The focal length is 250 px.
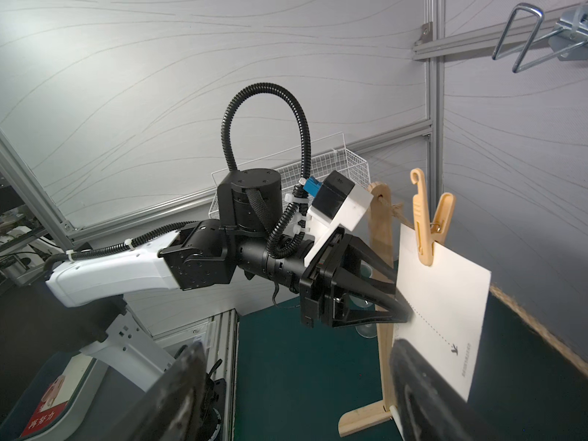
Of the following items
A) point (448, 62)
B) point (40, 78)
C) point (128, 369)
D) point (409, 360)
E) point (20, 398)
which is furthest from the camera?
point (20, 398)

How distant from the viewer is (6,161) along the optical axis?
1.741 ft

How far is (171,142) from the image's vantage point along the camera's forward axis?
23.10 inches

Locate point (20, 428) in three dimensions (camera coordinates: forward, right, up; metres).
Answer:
(0.606, -0.650, -0.460)

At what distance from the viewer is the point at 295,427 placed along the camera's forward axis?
529 millimetres

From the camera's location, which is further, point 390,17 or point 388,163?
point 388,163

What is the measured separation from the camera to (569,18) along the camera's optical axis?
12.32 inches

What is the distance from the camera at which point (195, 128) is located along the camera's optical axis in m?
0.584

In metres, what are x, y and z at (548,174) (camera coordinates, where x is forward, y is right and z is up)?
(0.451, 0.471, 0.079)

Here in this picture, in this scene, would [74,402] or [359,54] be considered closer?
[359,54]

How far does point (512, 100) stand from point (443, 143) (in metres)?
0.216

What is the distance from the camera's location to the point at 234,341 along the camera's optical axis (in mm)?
741

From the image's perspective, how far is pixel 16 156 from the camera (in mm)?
543

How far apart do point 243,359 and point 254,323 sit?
113 mm

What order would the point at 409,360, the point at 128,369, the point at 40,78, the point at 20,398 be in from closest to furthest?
the point at 409,360, the point at 128,369, the point at 40,78, the point at 20,398

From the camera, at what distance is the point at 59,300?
0.334m

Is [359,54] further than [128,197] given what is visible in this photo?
No

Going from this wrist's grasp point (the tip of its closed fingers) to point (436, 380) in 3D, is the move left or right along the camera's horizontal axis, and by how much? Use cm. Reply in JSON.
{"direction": "right", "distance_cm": 4.1}

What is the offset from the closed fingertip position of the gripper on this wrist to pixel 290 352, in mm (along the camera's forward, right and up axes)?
(577, -9, -281)

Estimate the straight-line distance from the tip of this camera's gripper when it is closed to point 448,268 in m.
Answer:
0.148

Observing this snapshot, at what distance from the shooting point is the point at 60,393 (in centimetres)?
65.4

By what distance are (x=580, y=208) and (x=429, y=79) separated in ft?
1.339

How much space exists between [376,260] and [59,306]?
0.414 meters

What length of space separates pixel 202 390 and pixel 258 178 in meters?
0.209

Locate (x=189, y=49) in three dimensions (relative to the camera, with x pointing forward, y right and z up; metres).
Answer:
(0.520, -0.221, 0.338)

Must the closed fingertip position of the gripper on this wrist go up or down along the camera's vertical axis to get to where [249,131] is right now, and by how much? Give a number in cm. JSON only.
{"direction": "up", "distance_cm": 25.5}

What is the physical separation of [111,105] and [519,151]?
856 mm
